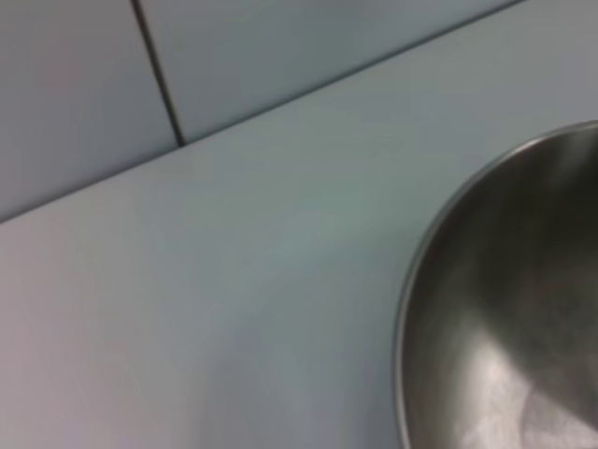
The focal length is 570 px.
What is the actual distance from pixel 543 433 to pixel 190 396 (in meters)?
0.158

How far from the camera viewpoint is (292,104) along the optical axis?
0.359 m

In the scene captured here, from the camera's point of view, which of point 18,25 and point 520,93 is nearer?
point 18,25

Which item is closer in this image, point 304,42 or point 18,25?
point 18,25

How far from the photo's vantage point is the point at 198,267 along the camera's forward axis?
0.999ft

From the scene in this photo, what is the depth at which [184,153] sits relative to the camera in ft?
1.125

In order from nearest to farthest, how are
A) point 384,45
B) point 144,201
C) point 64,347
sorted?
point 64,347
point 144,201
point 384,45

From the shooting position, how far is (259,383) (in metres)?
0.274

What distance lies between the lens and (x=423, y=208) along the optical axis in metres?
0.316

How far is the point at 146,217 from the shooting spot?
1.052 feet

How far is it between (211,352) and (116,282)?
0.066 metres

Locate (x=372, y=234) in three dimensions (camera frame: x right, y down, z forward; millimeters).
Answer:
(43, 4, 310)

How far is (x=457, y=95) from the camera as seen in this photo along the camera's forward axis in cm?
35.1

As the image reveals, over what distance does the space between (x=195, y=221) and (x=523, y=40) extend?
0.239m

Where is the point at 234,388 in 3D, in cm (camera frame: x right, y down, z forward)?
(-2.8, 7.7, 27.3)

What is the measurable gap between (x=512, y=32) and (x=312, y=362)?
252 mm

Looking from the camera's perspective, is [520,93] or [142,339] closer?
[142,339]

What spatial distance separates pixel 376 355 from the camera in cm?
27.9

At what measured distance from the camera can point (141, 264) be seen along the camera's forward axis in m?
0.307

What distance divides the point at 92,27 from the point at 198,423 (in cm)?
19.2

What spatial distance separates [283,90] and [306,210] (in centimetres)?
9.2

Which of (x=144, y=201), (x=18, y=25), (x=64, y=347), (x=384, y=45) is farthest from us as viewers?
(x=384, y=45)

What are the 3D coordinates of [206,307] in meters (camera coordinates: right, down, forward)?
(-0.044, 0.041, 0.294)
